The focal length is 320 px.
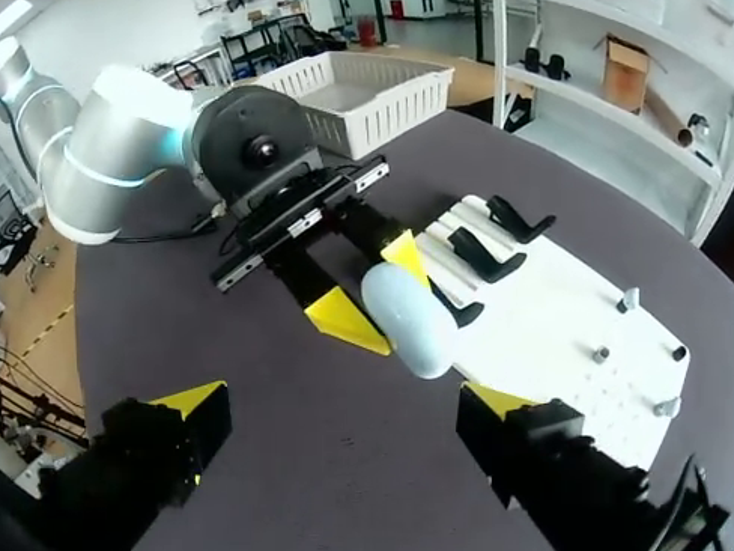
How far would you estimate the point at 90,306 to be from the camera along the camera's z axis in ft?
1.05

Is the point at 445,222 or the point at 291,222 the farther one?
the point at 445,222

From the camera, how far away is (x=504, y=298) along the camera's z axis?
0.803 ft

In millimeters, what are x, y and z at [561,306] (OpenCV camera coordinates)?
(164, 26, 231)

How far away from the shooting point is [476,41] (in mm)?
2858

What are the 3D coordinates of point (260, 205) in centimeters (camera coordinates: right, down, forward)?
(-6.6, -4.4, 18.8)

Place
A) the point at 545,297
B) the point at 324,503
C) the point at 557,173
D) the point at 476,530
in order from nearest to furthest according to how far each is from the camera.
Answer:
the point at 476,530, the point at 324,503, the point at 545,297, the point at 557,173

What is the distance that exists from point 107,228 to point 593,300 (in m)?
0.46

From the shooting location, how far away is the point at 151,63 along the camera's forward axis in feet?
9.05

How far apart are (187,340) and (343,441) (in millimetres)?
179

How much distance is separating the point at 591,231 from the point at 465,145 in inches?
8.24

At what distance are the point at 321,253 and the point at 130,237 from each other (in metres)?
0.33

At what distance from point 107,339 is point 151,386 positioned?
11.3 centimetres

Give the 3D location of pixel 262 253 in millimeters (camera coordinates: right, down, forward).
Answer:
(-59, -13, 175)

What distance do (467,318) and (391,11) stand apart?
4.88 meters

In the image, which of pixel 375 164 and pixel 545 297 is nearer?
pixel 375 164

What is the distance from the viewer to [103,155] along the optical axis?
7.23 inches

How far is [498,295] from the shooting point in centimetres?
24.7

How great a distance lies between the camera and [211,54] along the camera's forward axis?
2.98 m

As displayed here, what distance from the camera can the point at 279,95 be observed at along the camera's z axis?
155 millimetres

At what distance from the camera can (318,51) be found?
7.370ft

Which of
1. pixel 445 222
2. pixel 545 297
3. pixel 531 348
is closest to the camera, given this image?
pixel 531 348

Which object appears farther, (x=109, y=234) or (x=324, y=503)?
(x=109, y=234)
